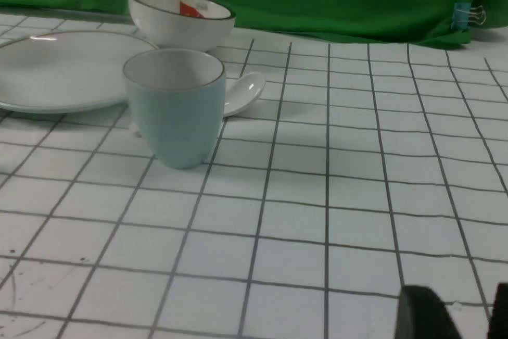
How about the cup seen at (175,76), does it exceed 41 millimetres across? Yes.
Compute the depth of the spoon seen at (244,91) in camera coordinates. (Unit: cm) 45.0 centimetres.
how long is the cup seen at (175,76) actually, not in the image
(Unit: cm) 9.6 centimetres.
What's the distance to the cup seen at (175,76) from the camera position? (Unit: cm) 38.1 centimetres.
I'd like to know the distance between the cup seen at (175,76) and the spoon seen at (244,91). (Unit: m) 0.085 metres.
